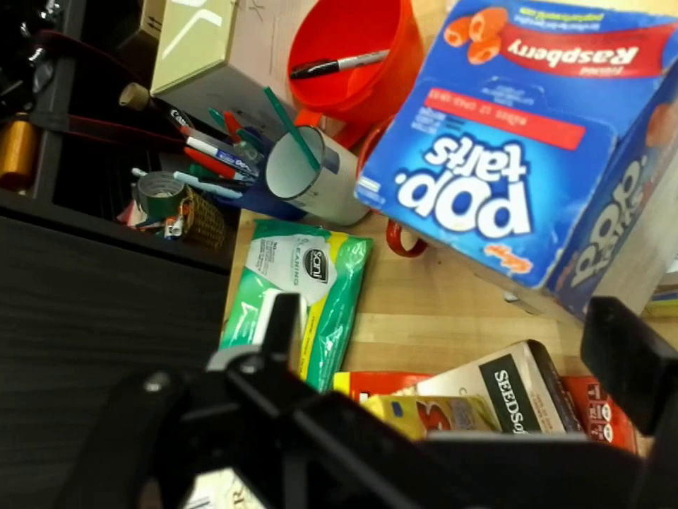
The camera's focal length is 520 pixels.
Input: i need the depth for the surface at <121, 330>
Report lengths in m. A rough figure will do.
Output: Approx. 0.84 metres
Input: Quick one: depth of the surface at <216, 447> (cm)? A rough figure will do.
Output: Approx. 11 centimetres
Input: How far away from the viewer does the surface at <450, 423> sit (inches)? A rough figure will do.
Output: Approx. 10 inches
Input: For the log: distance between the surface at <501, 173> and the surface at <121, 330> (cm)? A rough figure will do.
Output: Approx. 79 centimetres
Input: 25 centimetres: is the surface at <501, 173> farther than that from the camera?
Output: Nope
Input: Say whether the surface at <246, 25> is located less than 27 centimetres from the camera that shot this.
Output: Nope
